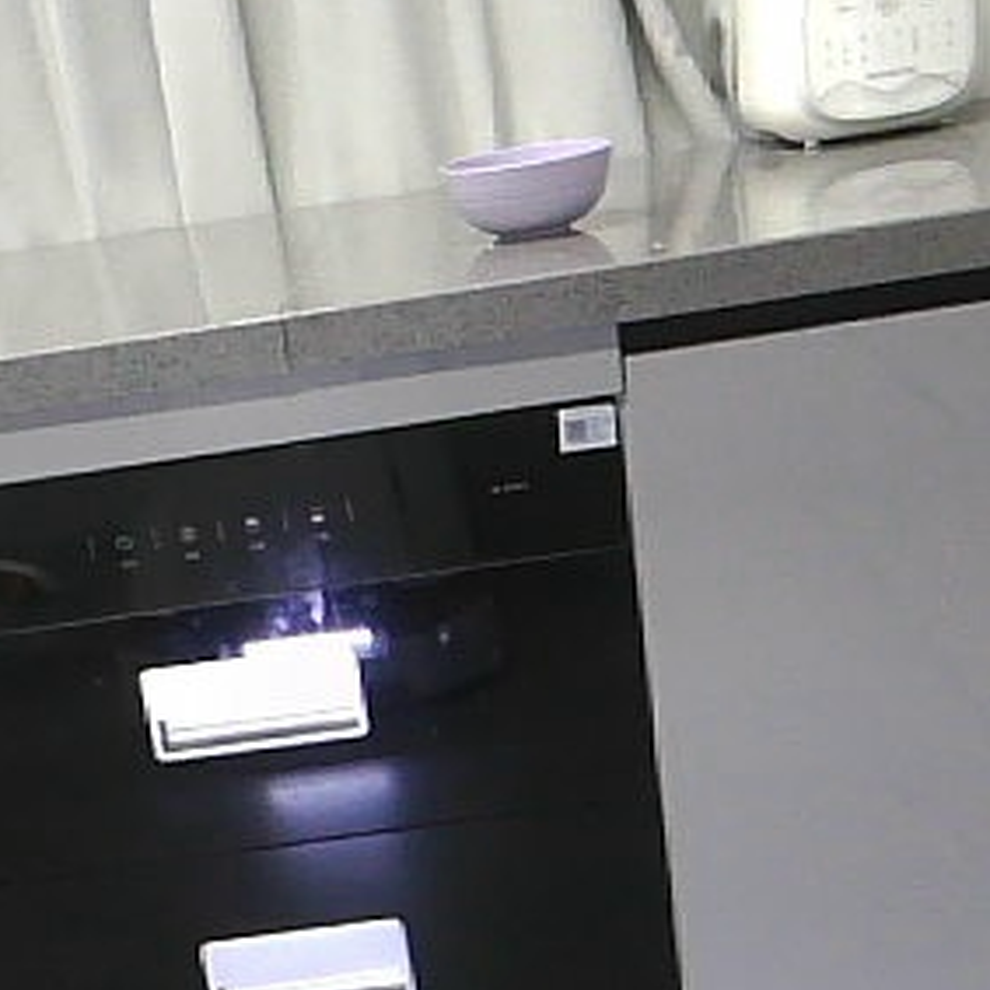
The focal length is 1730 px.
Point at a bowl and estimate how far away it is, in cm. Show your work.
Pixel: (533, 187)
Edge pixels: (456, 202), (608, 177)
Span in the image = sqrt((608 - 456)^2 + (202 - 177)^2) = 154 px
Actual span: about 11.4 cm
Distance = focal length * actual span / span in the image = 1730 * 11.4 / 154 = 128.1 cm
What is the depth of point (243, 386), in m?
1.187
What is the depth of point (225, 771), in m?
1.314
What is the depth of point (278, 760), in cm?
131.0
